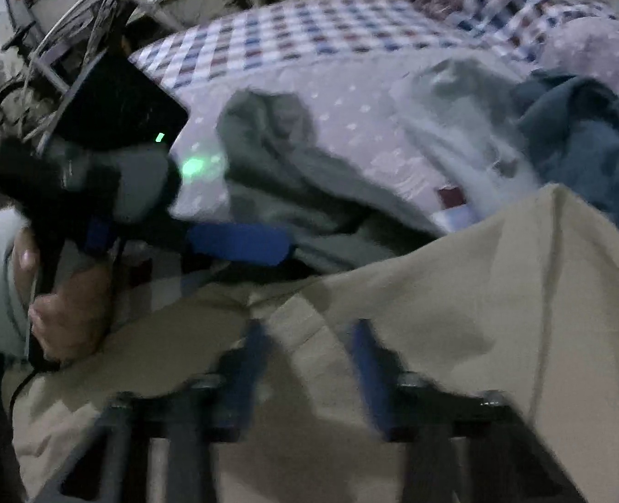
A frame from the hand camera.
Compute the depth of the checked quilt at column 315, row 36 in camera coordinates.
38.5 cm or so.
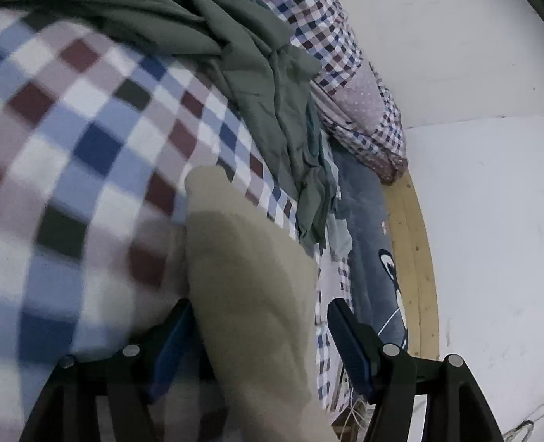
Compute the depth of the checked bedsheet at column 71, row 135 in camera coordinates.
8.2 cm or so.
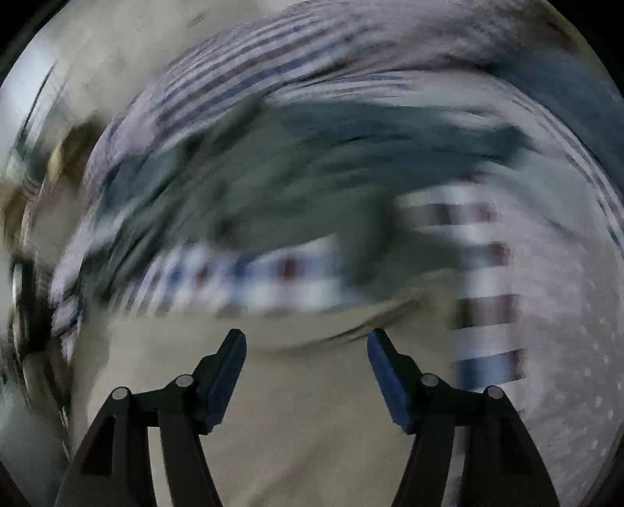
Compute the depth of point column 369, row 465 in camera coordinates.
11.8 cm or so.
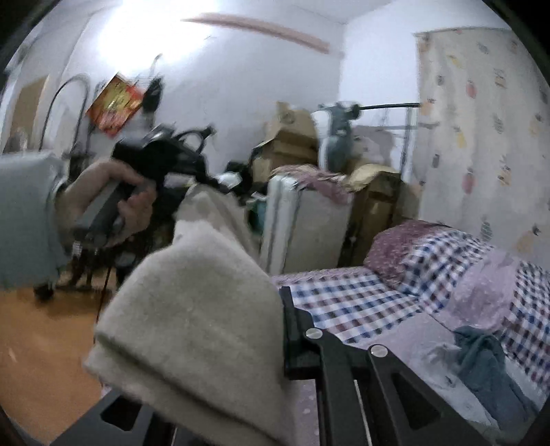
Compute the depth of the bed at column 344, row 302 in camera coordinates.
52.8 cm or so.
